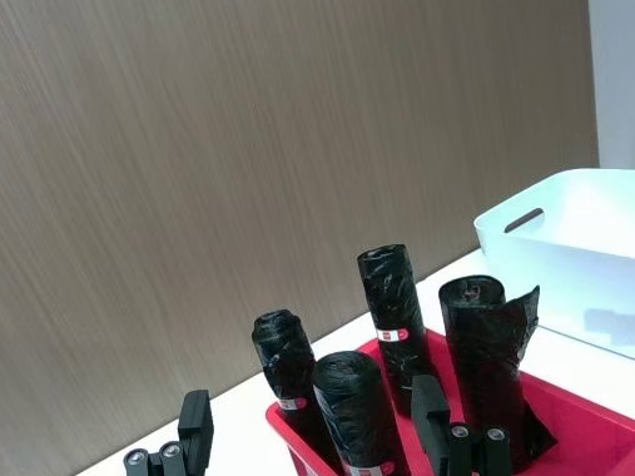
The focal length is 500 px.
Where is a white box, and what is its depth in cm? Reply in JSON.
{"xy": [599, 237], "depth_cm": 62.8}
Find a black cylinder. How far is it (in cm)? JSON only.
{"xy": [348, 388], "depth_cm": 29.0}
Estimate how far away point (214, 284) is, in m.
0.57
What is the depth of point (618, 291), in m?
0.43
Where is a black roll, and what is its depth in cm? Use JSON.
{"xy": [487, 328], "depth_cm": 32.7}
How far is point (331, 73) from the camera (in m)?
0.59
